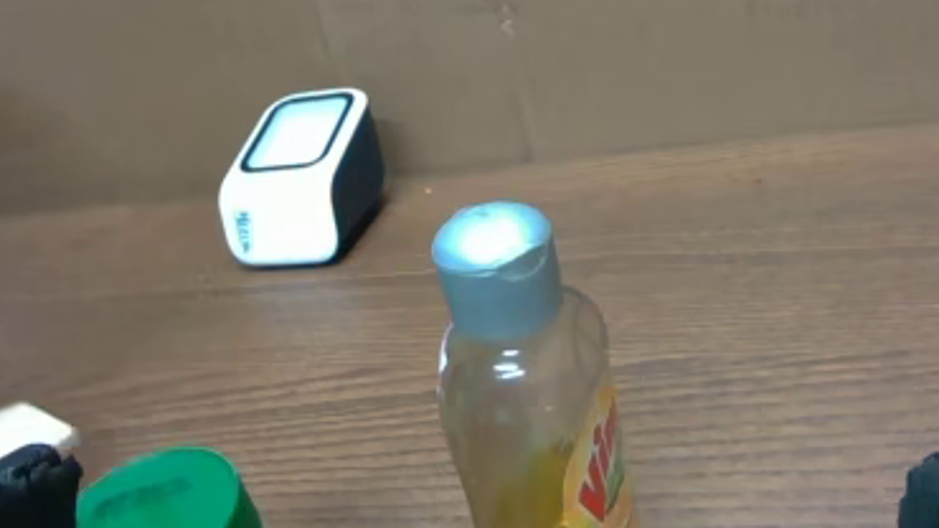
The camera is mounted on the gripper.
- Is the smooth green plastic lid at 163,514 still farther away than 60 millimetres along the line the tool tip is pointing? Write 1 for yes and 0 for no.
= 1
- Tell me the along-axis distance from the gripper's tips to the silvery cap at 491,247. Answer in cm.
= 10.7
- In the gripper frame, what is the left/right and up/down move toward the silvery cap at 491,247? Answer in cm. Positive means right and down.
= [-0.5, 2.6]
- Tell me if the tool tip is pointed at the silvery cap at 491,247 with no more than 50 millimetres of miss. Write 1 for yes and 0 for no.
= 1
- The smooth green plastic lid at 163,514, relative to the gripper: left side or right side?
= left
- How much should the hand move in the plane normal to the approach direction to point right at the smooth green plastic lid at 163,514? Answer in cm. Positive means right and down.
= [-11.0, 13.0]
